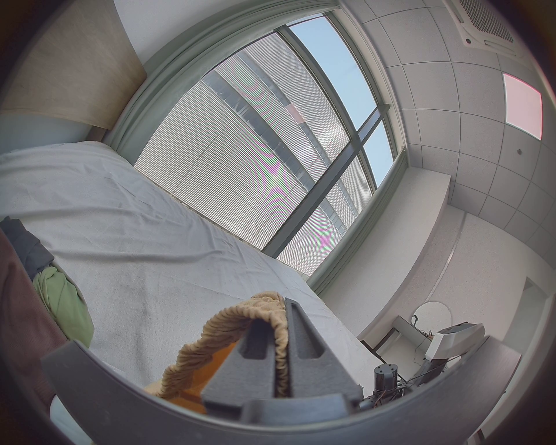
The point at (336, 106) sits 1.239 m from the camera.
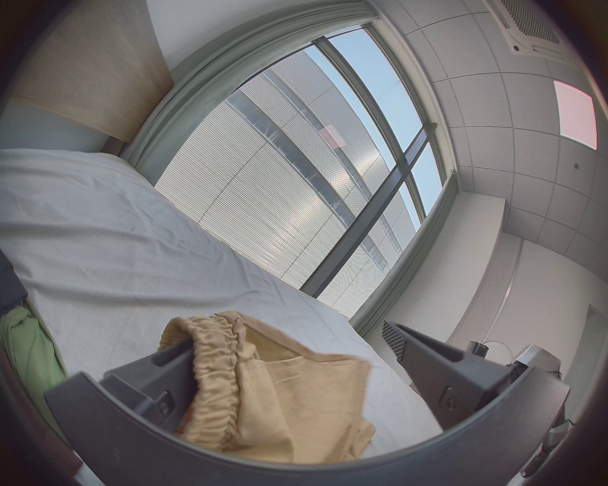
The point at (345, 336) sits 0.902 m from the camera.
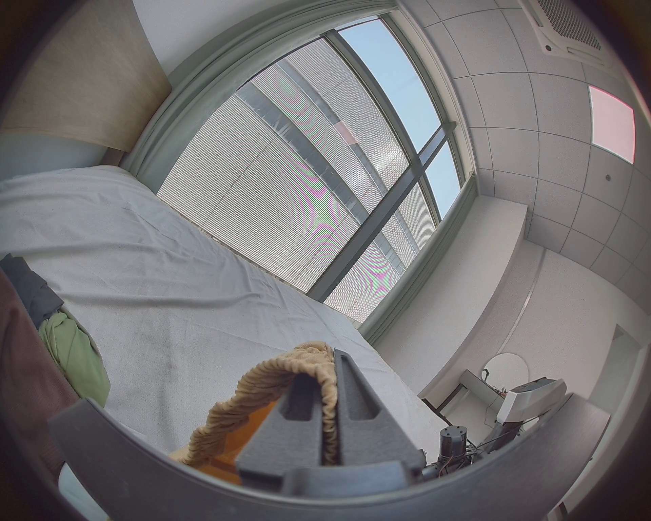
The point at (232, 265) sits 0.773 m from the camera.
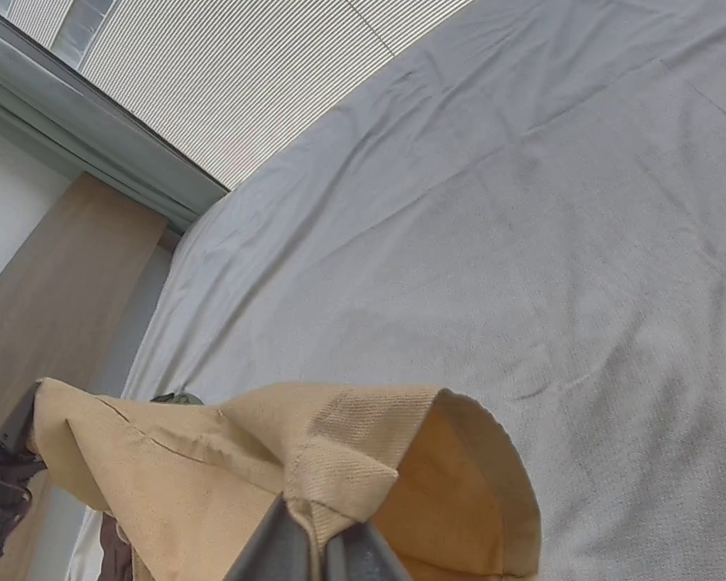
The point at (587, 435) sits 0.228 m from the camera.
